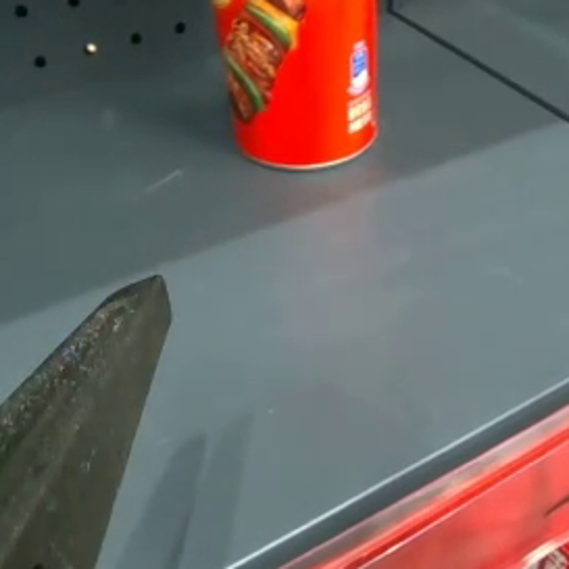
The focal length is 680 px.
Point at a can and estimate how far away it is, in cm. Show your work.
Location: (299, 15)
Opposite edges: (226, 65), (374, 65)
Apparent size = 374 - 226 = 148 px
Physical size ~ 6.6 cm
Distance = focal length * physical size / apparent size = 680 * 6.6 / 148 = 30.3 cm
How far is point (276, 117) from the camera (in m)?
0.31
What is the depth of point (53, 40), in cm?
35.8
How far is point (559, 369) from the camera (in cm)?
23.7
